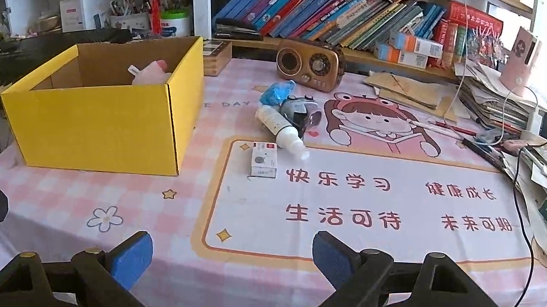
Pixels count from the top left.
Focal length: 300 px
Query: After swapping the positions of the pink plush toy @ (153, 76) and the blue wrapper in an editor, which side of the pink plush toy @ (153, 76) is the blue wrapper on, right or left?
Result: Left
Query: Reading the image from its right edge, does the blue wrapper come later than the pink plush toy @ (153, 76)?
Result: No
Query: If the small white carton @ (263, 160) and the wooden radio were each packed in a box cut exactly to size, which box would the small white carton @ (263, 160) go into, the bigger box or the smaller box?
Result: The smaller box
